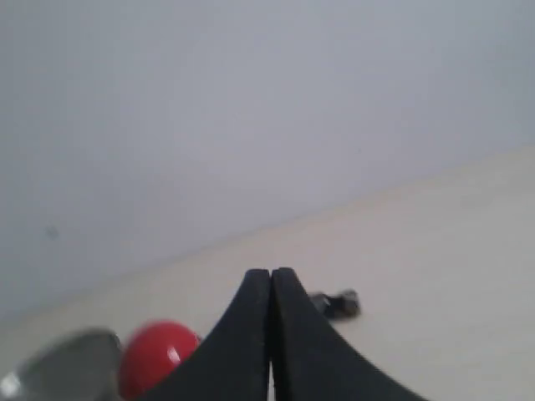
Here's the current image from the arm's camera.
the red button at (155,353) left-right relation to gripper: left
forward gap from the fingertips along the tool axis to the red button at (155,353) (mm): 236
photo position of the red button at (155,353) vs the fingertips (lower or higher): lower
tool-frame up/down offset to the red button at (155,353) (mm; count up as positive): -236
